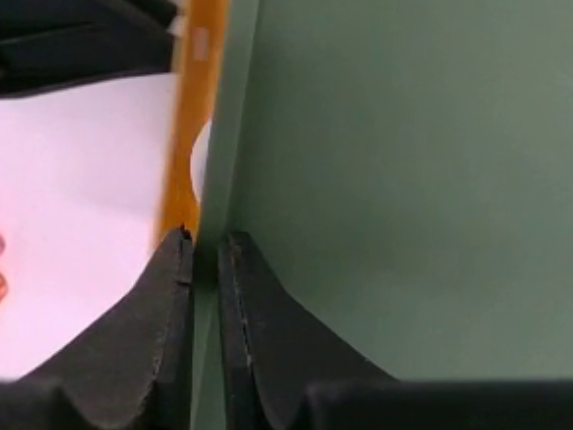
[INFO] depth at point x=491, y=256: 14.4 cm
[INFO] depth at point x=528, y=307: 14.8 cm
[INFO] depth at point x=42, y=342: 42.8 cm
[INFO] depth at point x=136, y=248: 39.9 cm
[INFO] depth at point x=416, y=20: 12.8 cm
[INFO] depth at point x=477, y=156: 13.7 cm
